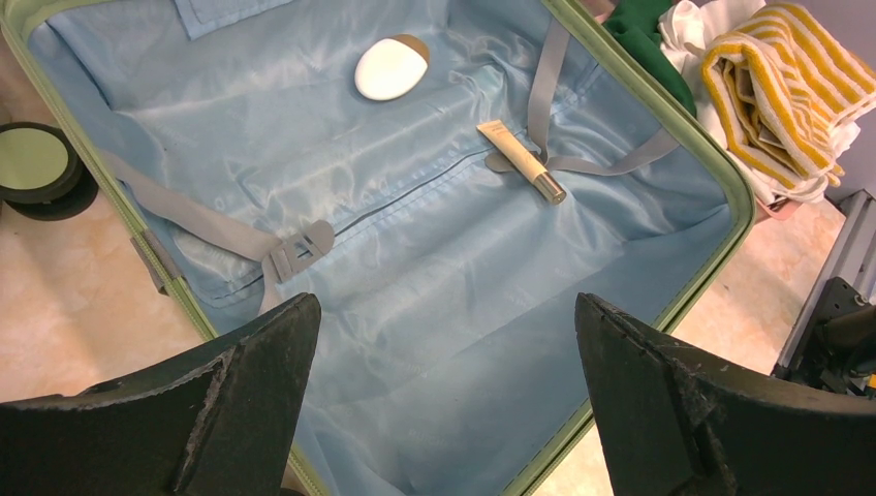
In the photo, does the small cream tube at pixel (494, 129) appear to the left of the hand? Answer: no
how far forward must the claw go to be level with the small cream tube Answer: about 31.8 centimeters
